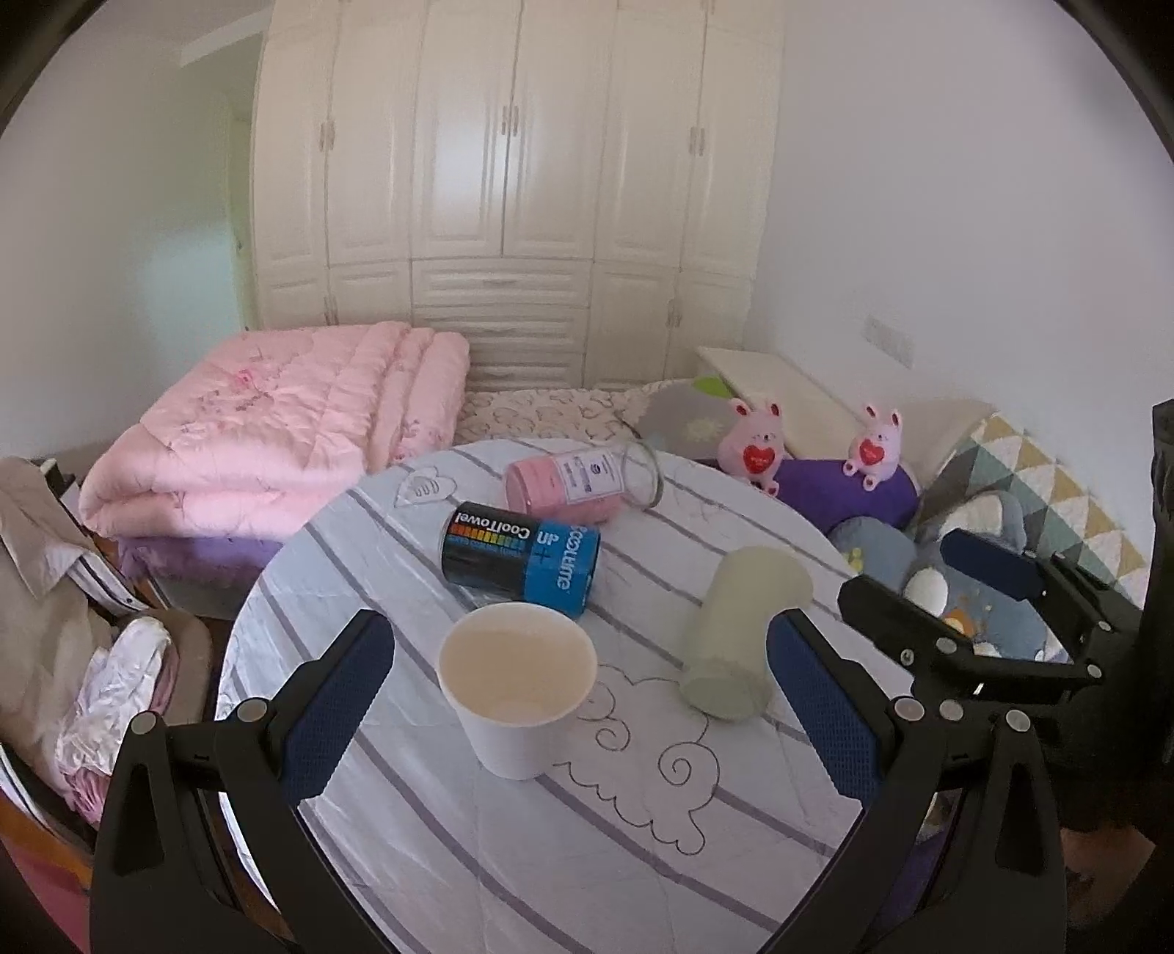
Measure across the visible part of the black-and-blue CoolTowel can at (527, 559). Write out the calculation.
Physical span ≈ 10.9 cm
Opposite edges: (443, 537), (593, 576)
Apparent span = √((593 - 443)² + (576 - 537)²) = 155 px
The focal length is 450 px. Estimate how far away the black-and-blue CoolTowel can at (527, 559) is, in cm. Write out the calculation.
Distance = focal length × physical span / apparent span = 450 × 10.9 / 155 = 31.6 cm
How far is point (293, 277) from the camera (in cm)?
158.1
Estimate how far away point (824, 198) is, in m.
1.270
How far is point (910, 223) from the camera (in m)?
0.909
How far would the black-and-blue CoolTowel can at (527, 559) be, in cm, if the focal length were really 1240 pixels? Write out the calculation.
Distance = focal length × physical span / apparent span = 1240 × 10.9 / 155 = 87.2 cm
